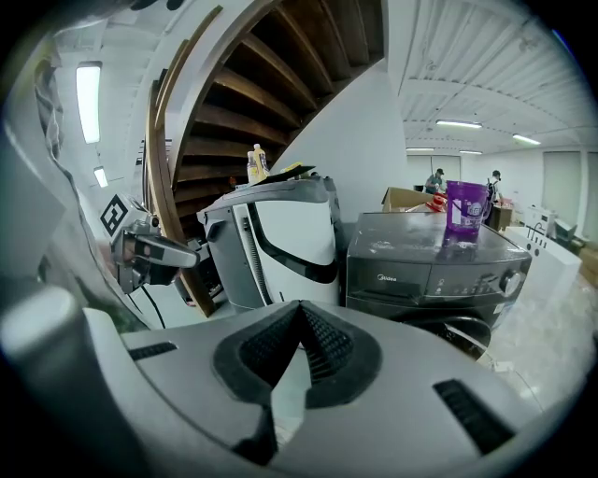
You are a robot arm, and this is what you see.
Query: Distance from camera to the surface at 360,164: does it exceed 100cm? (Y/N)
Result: Y
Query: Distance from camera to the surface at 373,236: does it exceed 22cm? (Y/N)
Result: Y
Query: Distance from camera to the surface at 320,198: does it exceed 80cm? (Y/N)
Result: N
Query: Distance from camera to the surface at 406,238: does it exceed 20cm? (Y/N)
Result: Y
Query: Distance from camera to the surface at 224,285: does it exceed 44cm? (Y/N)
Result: Y
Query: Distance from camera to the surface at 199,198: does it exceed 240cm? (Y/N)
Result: N
